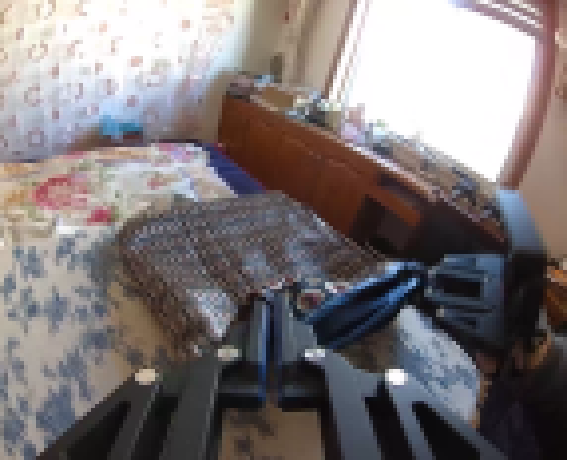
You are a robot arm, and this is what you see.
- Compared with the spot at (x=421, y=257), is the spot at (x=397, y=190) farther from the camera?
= yes
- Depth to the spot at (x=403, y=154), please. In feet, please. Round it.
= 5
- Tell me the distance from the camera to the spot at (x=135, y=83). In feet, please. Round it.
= 5
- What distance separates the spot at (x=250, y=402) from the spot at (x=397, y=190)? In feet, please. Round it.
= 4
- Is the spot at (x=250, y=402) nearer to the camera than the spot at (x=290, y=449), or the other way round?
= spot at (x=250, y=402)
